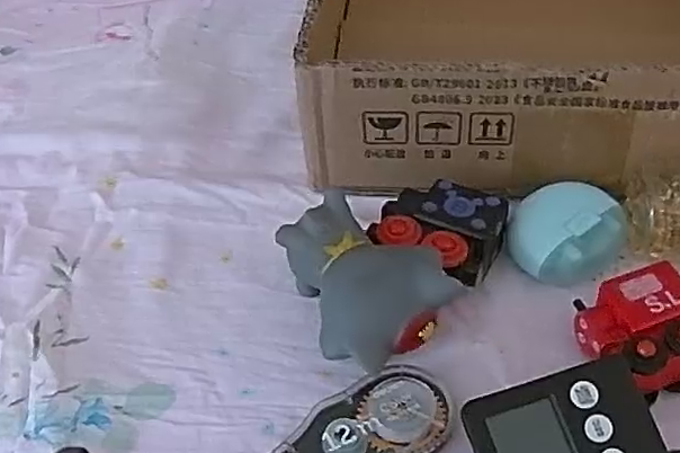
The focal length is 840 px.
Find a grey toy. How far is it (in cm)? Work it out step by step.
Location: (378, 296)
Opposite edges: (312, 209), (413, 347)
Apparent span = √((413 - 312)² + (347 - 209)²) = 171 px
True span ≈ 7.1 cm
Distance = focal length · true span / apparent span = 840 · 7.1 / 171 = 34.9 cm
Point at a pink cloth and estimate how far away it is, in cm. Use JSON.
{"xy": [41, 256], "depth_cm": 38.0}
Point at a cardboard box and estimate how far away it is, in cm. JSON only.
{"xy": [510, 32], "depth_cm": 48.7}
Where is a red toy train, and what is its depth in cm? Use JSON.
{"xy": [642, 317], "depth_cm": 32.5}
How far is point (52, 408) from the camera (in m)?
0.325
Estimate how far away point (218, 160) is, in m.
0.425
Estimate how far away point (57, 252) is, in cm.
38.2
